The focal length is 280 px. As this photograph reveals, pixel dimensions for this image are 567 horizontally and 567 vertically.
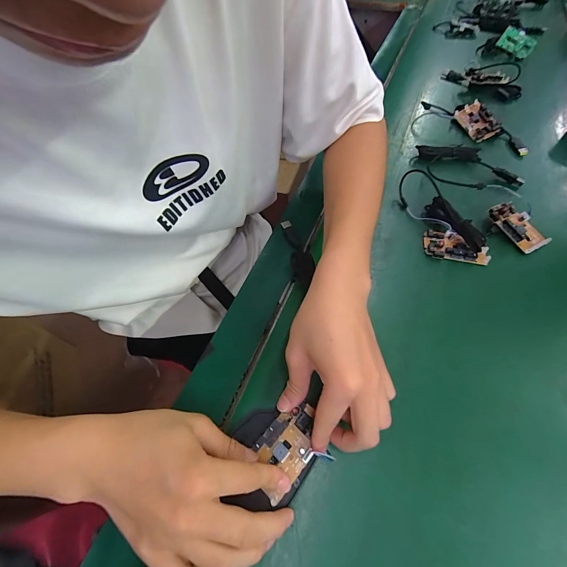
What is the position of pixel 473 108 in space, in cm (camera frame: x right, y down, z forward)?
(36.4, -33.5, 54.1)

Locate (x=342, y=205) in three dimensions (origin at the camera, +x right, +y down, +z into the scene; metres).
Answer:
(0.060, -0.078, 0.284)

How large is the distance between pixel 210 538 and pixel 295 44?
1.270 ft

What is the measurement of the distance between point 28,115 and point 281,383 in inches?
11.13

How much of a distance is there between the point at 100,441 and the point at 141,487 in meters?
0.04

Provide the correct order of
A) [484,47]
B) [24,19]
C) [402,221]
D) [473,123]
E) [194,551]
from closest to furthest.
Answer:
[24,19]
[194,551]
[402,221]
[473,123]
[484,47]

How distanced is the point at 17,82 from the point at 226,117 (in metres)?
0.14

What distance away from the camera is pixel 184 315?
0.46 metres

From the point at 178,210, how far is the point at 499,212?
1.410 feet

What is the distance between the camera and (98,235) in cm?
22.5

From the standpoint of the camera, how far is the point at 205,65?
0.20 m

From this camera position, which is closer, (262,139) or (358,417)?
(358,417)

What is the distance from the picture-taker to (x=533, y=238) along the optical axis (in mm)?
385

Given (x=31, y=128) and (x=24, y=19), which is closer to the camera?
(x=24, y=19)

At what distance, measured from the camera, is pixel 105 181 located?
0.682 feet

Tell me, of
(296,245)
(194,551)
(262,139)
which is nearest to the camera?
(194,551)

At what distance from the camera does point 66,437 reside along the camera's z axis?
203 millimetres

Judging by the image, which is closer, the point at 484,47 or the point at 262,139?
the point at 262,139

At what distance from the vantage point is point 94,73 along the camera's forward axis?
0.500 ft

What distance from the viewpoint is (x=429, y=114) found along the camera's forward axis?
1.820 feet

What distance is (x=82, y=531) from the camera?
0.51 m

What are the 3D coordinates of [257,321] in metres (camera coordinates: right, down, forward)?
(-0.031, 0.044, 0.332)

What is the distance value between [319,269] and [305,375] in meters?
0.10
